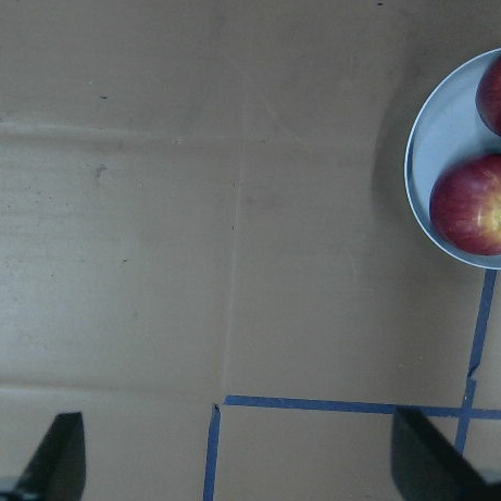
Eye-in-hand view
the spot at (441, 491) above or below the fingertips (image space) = below
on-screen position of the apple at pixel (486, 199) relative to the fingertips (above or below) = above
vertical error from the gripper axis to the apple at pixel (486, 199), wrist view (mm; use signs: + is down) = -67
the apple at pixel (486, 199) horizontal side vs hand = right
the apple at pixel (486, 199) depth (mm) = 374
